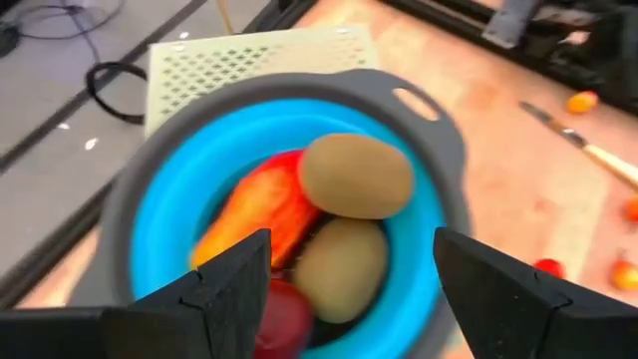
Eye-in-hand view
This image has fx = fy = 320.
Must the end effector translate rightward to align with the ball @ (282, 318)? nope
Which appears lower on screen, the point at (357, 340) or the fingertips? the point at (357, 340)
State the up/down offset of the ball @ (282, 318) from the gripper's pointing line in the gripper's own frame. down 3.0 in
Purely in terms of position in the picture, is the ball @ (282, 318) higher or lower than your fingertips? lower
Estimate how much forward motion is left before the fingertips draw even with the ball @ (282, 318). approx. 1.8 in
